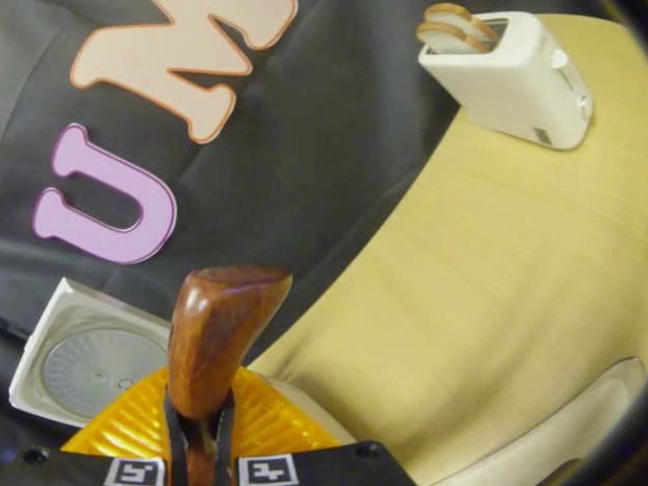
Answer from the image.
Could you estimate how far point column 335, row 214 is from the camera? 0.670 meters.
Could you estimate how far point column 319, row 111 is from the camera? 0.560 meters.
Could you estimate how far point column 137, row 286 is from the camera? 0.614 meters.
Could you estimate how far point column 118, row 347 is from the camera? 0.310 meters.
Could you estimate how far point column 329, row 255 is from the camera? 0.712 meters.
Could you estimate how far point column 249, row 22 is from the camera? 0.442 meters.
